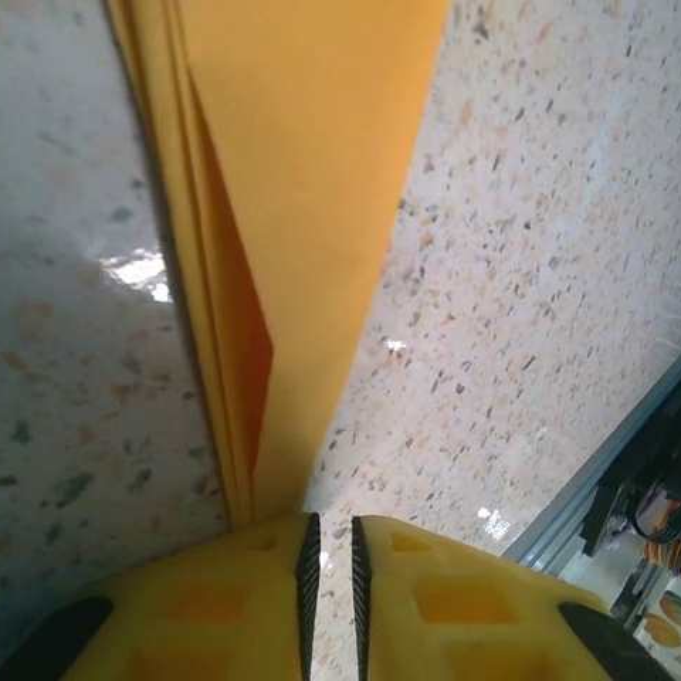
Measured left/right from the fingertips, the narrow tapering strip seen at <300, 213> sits 0.4 centimeters to the left.
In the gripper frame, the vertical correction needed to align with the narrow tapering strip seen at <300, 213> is 5.7 centimeters up.
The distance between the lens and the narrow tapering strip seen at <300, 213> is 6.4 centimeters.
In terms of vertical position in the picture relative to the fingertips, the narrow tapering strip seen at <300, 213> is further up.
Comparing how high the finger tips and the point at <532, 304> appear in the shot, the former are lower.
